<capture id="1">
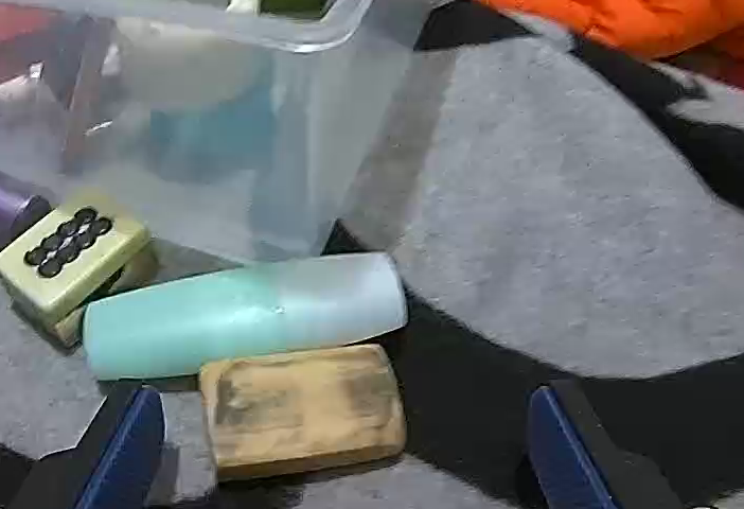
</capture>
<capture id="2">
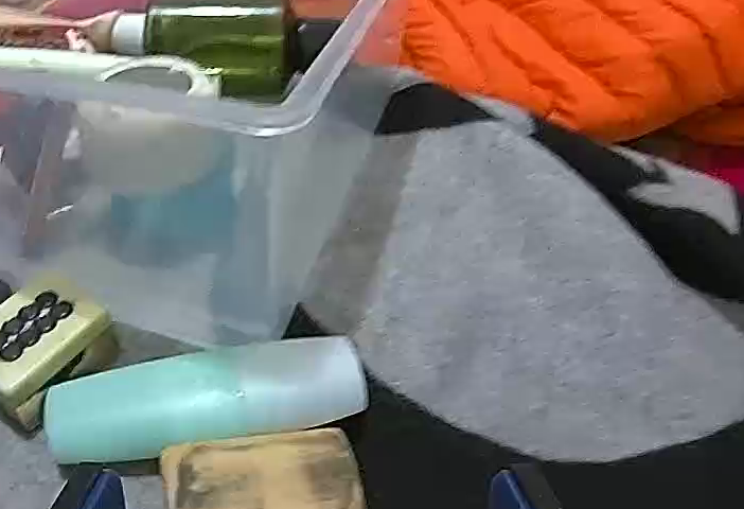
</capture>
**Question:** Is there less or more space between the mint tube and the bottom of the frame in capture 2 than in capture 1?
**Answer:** Less

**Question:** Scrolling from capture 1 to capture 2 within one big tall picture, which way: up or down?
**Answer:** Up

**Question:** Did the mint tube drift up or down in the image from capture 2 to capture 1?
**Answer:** Up

